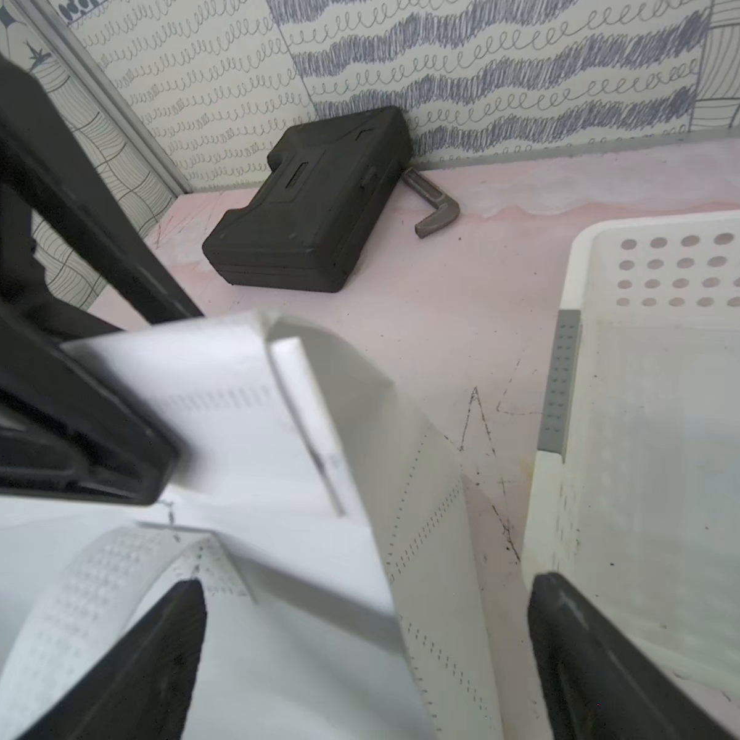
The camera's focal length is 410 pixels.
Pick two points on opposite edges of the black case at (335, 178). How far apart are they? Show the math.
Real size ≈ 25.1 cm
Edges: (257, 285), (388, 107)
Apparent size = √((388 - 257)² + (285 - 107)²) = 221 px
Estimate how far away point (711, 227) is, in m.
0.227
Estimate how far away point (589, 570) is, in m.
0.233
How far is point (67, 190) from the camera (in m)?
0.088
